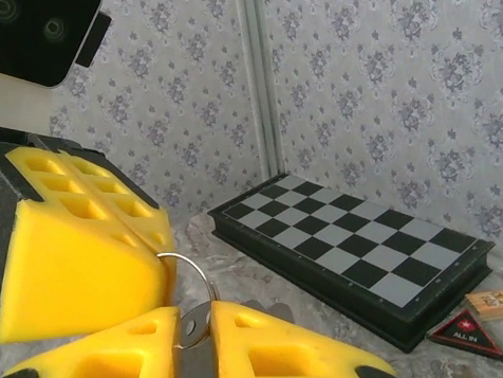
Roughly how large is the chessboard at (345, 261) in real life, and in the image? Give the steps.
Real span: about 35.7 cm
Edge pixels: (212, 217), (459, 300)
Apparent span = sqrt((459 - 212)^2 + (300 - 217)^2) = 261 px
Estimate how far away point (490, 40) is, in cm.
47.2
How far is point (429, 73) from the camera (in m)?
0.548
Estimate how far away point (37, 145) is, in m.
0.143
